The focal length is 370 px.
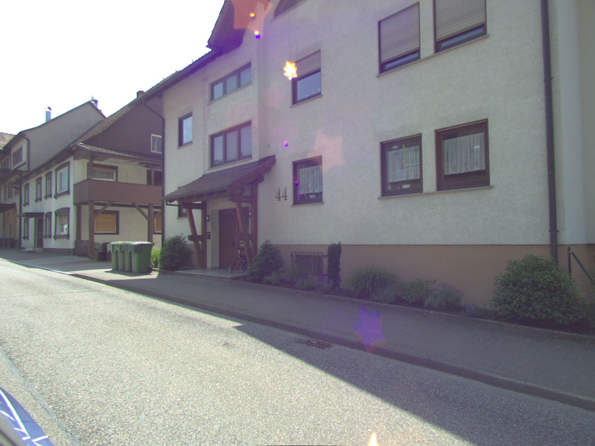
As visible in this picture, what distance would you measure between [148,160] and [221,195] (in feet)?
44.7

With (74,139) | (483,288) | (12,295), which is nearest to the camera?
(483,288)

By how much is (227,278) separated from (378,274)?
4.63 meters

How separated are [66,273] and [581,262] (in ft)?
54.1

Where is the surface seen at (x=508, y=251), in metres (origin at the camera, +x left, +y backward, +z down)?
(-3.81, -6.63, 0.50)

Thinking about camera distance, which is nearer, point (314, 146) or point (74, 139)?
point (314, 146)

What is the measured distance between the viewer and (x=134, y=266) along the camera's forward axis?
1299 cm

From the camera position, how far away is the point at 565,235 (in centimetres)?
602

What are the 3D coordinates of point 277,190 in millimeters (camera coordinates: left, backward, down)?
(580, -10989, -935)

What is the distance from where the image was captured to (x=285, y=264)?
1059 centimetres

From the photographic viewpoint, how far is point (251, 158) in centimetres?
1137

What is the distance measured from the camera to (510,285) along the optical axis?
573 centimetres

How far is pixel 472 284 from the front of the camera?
23.2 feet

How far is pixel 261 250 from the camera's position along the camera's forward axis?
36.3 feet

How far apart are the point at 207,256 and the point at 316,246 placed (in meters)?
4.88

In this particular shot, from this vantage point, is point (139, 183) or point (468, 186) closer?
point (468, 186)

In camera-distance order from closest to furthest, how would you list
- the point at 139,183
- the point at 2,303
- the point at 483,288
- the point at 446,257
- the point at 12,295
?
1. the point at 483,288
2. the point at 446,257
3. the point at 2,303
4. the point at 12,295
5. the point at 139,183

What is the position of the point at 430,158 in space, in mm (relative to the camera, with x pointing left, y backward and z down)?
(-2767, -7698, -1300)

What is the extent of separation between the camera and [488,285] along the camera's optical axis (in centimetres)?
685

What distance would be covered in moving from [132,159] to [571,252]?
20.4 meters

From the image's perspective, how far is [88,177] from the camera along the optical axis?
770 inches

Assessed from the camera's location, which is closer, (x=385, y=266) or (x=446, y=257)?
(x=446, y=257)

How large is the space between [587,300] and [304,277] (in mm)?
5651
